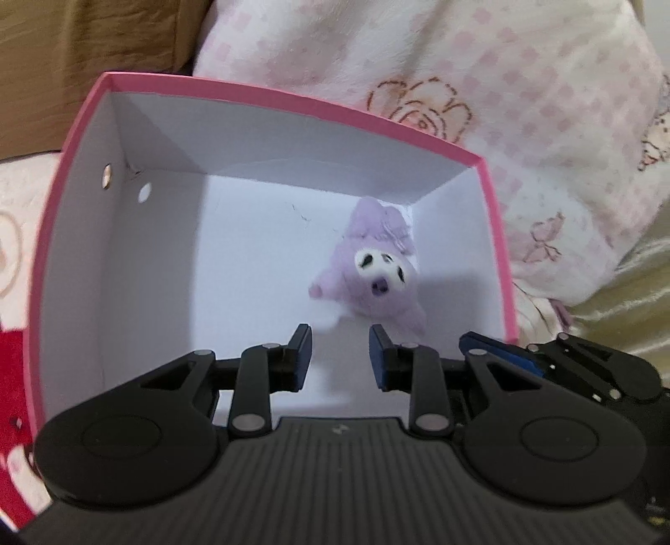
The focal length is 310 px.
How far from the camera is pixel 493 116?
22.7 cm

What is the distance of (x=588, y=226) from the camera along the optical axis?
0.968 ft

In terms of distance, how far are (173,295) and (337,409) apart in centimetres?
15.7

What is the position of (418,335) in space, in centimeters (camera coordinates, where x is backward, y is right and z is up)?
(-26.6, 7.0, -6.8)

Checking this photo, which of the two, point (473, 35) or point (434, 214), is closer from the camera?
point (473, 35)

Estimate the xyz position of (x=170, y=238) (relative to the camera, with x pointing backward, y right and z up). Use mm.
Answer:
(-215, -129, 16)

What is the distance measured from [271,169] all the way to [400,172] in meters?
0.107

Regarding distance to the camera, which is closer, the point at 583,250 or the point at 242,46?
the point at 242,46

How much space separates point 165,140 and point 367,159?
0.502 ft

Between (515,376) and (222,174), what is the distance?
0.803 feet

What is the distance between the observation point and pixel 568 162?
0.247 meters

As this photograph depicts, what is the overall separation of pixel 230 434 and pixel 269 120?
0.179m

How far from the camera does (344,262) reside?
9.44 inches

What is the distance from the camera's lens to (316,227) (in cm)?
27.0

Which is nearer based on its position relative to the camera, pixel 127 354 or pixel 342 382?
pixel 127 354

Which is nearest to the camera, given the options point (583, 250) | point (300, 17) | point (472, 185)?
point (300, 17)

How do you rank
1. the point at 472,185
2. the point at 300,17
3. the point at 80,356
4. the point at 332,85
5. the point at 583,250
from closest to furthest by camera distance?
1. the point at 80,356
2. the point at 300,17
3. the point at 332,85
4. the point at 472,185
5. the point at 583,250

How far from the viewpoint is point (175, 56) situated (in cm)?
18.0

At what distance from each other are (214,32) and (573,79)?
1.003ft

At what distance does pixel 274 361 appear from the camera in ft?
0.341

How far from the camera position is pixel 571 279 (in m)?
0.339

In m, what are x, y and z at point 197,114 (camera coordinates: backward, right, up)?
(-0.167, -0.088, 0.090)

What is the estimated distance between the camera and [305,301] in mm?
247
